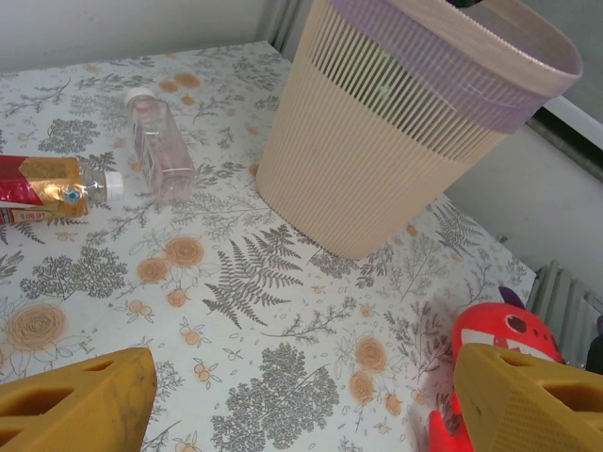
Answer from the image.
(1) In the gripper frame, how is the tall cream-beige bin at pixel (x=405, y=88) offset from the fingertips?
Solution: 8.7 cm right / 4.3 cm up / 26.4 cm forward
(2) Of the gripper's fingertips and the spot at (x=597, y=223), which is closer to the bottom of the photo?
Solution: the gripper's fingertips
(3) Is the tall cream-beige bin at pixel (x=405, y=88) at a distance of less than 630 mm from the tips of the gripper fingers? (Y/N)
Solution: Y
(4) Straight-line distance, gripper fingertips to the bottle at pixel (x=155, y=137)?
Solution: 37.3 cm
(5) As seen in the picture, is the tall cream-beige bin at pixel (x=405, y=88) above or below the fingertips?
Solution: above
